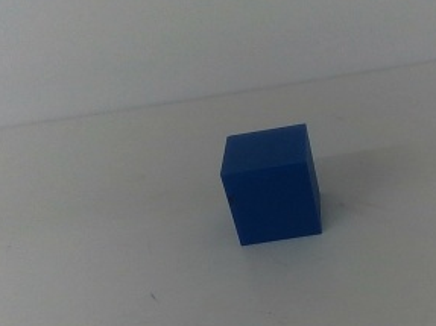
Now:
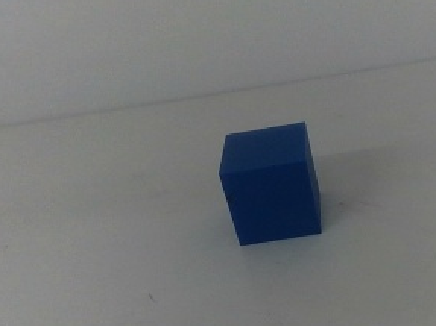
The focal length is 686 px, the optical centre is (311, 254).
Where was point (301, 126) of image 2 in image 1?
[302, 128]
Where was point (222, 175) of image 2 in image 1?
[223, 176]
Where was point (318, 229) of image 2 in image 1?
[319, 230]
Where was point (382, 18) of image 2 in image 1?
[382, 20]
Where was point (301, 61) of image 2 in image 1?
[302, 62]
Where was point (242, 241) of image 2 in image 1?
[243, 242]
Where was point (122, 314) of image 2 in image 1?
[124, 314]
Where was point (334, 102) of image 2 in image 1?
[335, 103]
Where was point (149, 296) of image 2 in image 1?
[151, 296]
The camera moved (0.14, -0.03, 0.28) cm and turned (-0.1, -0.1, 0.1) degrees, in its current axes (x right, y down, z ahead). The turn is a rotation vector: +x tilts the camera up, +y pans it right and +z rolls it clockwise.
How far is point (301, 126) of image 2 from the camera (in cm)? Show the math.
Same point in image 1: (302, 128)
Lens distortion: small
Without the rotation = (302, 128) rotated by (0.1, 0.1, -0.1) degrees = (303, 127)
Shift in x = 303 - 301 = 2 px, too small to triangulate
Estimated depth: about 43.2 cm
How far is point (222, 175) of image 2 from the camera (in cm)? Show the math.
Same point in image 1: (223, 176)
Lens distortion: small
Without the rotation = (223, 176) rotated by (0.1, 0.1, -0.1) degrees = (224, 175)
Shift in x = 224 - 222 = 2 px, too small to triangulate
Estimated depth: about 39.3 cm
